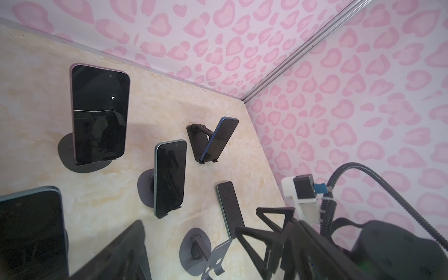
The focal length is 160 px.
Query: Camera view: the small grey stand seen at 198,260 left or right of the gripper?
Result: With respect to the fingers, the small grey stand seen at 198,260 is located on the left.
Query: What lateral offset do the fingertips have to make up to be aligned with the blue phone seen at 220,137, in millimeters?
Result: The lateral move that lines the hand up with the blue phone seen at 220,137 is 11 millimeters to the right.
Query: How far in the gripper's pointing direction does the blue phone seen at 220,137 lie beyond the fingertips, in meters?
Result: Looking down the gripper's axis, the fingertips are behind the blue phone seen at 220,137 by 0.33 meters.
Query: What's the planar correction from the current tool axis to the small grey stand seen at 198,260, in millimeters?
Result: The in-plane displacement from the gripper axis to the small grey stand seen at 198,260 amounts to 42 millimeters to the left and 301 millimeters down.
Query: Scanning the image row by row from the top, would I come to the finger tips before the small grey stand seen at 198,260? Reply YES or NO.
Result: YES.
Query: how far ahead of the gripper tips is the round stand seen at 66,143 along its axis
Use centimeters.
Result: Projected onto the approach axis, the distance from the fingertips to the round stand seen at 66,143 comes to 20 centimeters.
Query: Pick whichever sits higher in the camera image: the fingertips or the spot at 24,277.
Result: In the camera image, the fingertips appear higher than the spot at 24,277.
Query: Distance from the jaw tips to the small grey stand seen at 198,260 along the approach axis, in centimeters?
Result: Along the gripper's pointing direction, the small grey stand seen at 198,260 lies ahead of the fingertips by 14 centimeters.
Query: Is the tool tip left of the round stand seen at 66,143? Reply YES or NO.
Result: NO
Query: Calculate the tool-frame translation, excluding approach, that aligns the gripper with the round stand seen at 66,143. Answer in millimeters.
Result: To center the round stand seen at 66,143 on the tool axis, the gripper moves 276 millimeters to the left and 46 millimeters down.
